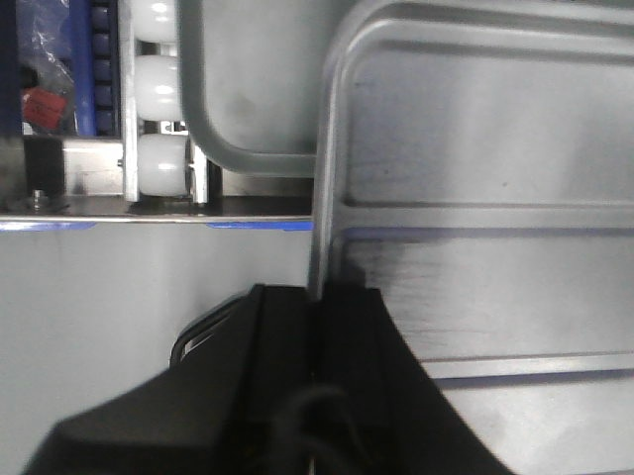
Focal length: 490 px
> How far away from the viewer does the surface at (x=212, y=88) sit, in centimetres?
24.0 centimetres.
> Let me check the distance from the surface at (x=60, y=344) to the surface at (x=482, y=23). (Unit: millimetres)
994 millimetres.
